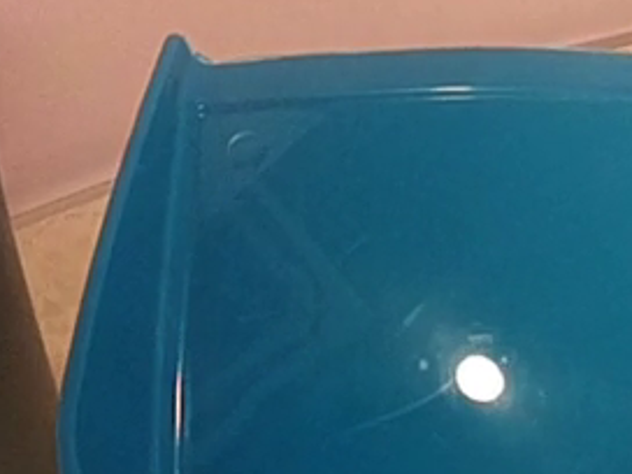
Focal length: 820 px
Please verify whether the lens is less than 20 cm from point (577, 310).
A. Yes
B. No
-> A
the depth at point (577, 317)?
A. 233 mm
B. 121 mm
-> B
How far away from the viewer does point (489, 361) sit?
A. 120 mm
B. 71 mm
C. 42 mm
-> A
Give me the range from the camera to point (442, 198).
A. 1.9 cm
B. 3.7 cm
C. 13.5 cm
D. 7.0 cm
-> C
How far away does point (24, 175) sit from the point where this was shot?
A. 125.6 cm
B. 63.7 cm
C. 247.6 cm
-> B
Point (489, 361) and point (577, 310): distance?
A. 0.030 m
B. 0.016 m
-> B
